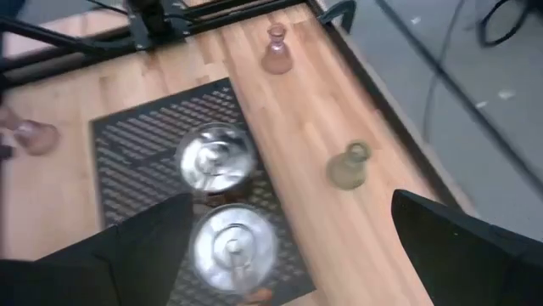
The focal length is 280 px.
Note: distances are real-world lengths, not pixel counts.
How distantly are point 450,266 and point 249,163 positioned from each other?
21.1cm

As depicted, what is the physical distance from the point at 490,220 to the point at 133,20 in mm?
1642

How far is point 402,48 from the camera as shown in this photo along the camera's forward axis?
5.753 feet

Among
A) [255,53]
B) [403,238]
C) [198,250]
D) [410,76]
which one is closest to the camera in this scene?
[403,238]

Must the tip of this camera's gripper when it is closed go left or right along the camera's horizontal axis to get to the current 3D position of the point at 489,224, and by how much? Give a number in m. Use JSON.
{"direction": "right", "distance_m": 0.049}

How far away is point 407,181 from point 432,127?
1217 mm

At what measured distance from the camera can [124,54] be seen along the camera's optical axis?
0.635m

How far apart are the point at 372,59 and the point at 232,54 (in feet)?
4.500

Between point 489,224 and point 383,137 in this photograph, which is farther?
point 383,137

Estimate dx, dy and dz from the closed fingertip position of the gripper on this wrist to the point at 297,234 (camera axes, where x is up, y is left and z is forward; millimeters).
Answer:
(-115, -36, 350)

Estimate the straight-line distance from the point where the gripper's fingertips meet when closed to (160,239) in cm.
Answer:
5.2

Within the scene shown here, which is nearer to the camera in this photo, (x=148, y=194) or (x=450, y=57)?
(x=148, y=194)

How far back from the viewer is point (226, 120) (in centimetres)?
39.4

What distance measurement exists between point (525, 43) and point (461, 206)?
6.574 ft

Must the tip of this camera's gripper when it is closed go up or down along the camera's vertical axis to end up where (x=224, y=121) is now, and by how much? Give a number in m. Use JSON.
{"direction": "up", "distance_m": 0.065}

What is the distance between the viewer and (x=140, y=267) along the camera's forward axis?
7.0 cm

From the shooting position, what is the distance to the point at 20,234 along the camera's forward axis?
0.467 m

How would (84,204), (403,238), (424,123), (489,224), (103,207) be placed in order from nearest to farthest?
1. (489,224)
2. (403,238)
3. (103,207)
4. (84,204)
5. (424,123)

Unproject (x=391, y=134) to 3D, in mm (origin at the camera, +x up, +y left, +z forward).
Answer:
(39, -238, 534)

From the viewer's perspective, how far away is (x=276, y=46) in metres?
0.569

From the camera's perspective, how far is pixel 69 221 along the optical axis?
0.474 metres

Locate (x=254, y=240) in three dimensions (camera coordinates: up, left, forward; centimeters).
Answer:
(-7.7, 1.4, 24.4)

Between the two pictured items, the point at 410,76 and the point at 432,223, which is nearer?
the point at 432,223

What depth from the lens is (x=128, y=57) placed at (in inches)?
24.93

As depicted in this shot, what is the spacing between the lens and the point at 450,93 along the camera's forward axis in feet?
5.241

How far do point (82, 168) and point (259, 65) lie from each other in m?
0.414

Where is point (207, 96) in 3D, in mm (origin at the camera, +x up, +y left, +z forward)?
(87, 93, 413)
